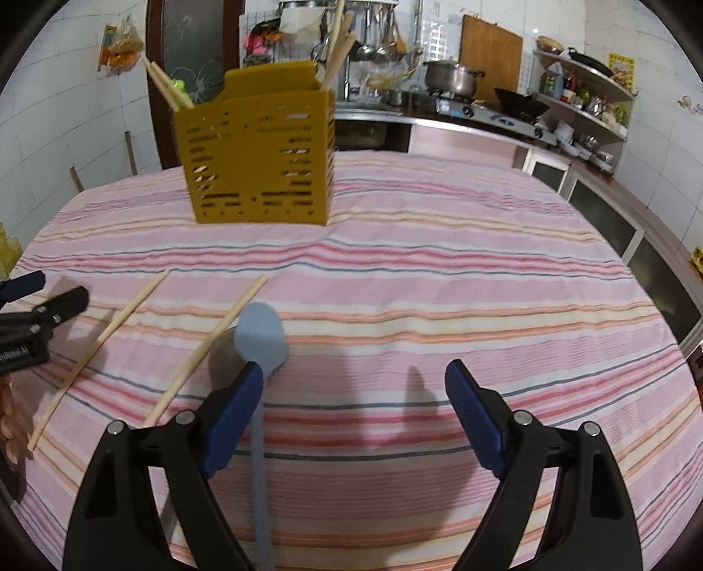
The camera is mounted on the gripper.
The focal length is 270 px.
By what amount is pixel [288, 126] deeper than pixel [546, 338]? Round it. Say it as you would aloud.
three centimetres
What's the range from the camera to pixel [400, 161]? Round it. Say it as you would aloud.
thirty-eight centimetres
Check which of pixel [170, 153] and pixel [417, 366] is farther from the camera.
pixel [170, 153]
